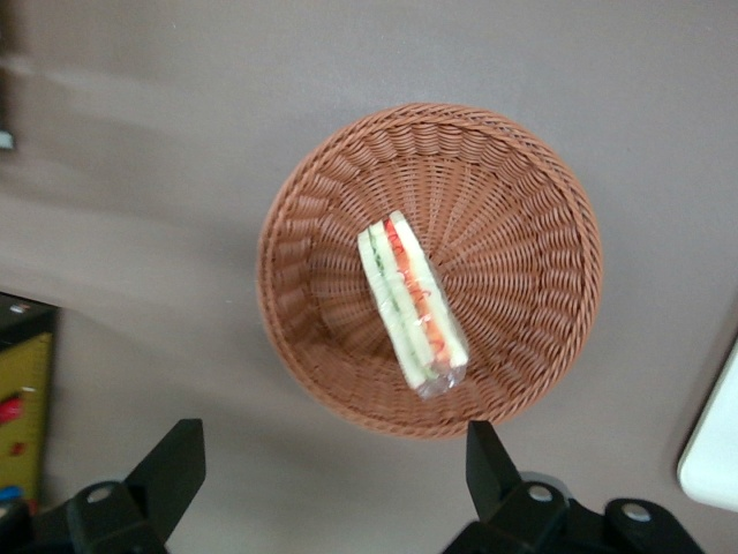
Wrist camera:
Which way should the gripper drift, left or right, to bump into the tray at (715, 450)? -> Right.
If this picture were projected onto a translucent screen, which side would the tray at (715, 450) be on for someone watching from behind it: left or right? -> Left.
